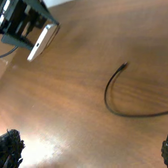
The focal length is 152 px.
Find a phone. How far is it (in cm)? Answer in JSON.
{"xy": [42, 42], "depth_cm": 25.5}
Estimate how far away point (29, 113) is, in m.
0.533
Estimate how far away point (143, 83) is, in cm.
33.0
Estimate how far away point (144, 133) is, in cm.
28.1
